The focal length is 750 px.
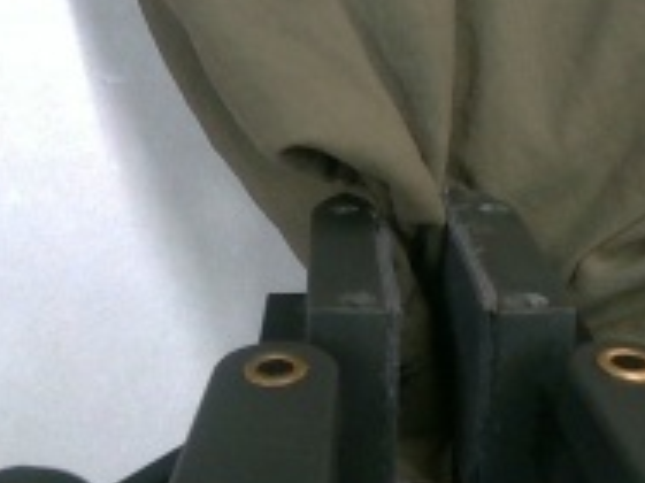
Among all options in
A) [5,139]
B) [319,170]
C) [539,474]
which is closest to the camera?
[539,474]

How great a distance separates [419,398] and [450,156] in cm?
3.2

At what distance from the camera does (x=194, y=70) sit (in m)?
0.109

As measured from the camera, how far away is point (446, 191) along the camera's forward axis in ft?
0.311

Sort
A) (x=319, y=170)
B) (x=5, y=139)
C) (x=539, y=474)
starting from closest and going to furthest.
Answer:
(x=539, y=474), (x=319, y=170), (x=5, y=139)

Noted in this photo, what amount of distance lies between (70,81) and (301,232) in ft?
0.178

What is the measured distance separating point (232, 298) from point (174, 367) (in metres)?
0.013

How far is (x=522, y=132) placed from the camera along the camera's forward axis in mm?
95

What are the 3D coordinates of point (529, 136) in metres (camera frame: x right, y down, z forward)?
(0.026, -0.013, 0.095)

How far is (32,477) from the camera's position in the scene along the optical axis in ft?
0.200

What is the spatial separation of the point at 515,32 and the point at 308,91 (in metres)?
0.032

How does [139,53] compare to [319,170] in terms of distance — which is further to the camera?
[139,53]

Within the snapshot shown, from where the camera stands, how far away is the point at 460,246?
82 mm

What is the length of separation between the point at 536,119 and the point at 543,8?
0.018m

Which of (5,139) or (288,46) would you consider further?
(5,139)

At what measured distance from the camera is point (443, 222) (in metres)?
0.090

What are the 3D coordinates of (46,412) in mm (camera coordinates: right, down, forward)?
(-39, 24, 105)

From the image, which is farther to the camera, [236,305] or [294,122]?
[236,305]

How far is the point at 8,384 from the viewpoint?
0.107m

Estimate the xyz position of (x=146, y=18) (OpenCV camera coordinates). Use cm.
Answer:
(-2.9, -3.7, 12.8)

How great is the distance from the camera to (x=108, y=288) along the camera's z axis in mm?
113

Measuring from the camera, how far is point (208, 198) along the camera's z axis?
4.69 inches

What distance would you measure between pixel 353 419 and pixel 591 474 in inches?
0.89
